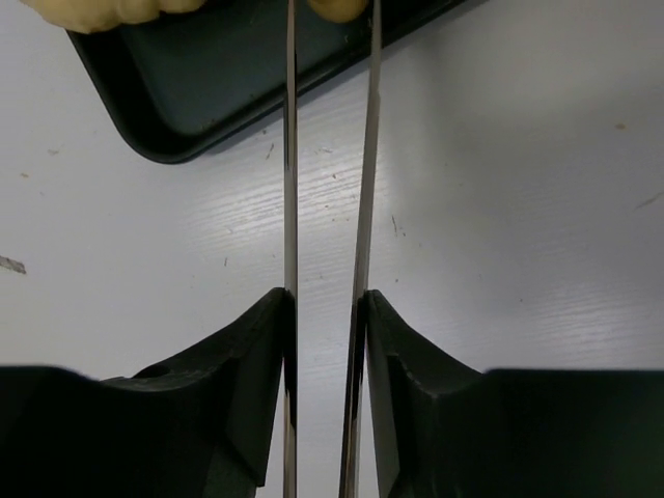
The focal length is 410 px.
The point at <237, 185> has a depth from the camera of 25.1cm.
The camera sees the point at <458, 227> at a depth of 22.0cm.
The point at <154, 289> sits 29.3cm from the camera.
The range from the camera to the point at <117, 160> is 27.2cm.
The point at <156, 47> is at a depth of 24.0cm.
A straight line from the point at <154, 289> to the point at <458, 227> would be 21.5cm long.
Looking through the camera, the point at <381, 103> is about 21.4cm away.
